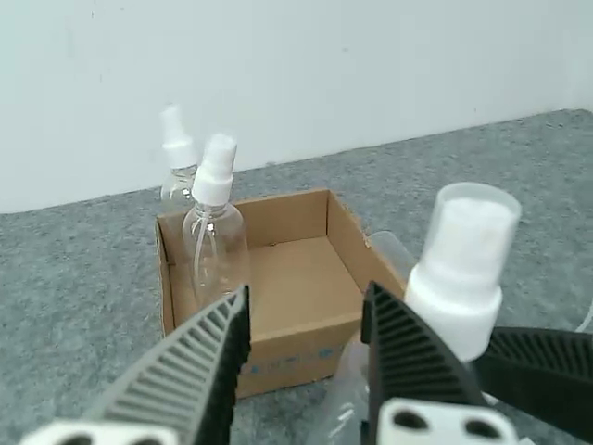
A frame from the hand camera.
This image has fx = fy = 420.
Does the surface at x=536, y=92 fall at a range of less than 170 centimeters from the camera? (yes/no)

Yes.

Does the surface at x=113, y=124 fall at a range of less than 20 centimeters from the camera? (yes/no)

No.

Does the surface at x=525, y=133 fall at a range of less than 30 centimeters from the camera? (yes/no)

No.

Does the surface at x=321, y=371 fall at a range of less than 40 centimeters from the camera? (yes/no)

Yes.

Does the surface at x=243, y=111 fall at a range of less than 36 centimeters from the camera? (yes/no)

No.

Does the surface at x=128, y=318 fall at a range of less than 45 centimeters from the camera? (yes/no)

Yes.

